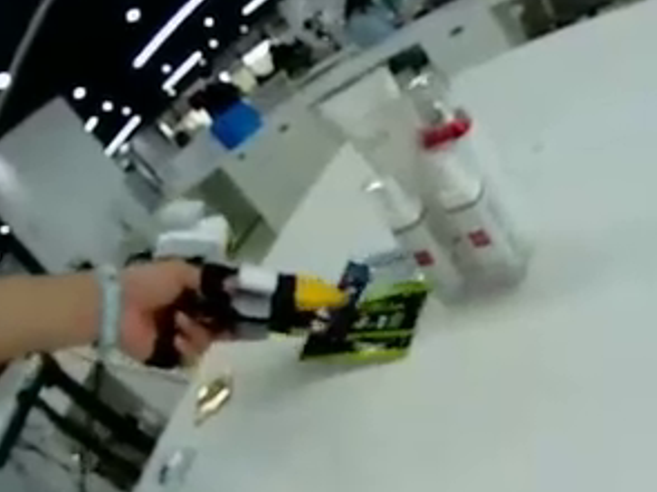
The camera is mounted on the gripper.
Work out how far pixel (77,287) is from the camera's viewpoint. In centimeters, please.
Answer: About 35.0 cm from the camera.
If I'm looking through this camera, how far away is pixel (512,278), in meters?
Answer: Looks like 0.336 m.
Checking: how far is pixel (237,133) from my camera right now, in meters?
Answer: 3.055 m, roughly.
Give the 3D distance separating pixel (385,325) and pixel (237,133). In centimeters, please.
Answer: They're about 285.7 cm apart.
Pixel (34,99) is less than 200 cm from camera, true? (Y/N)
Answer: N
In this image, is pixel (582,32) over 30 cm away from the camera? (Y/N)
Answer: Y
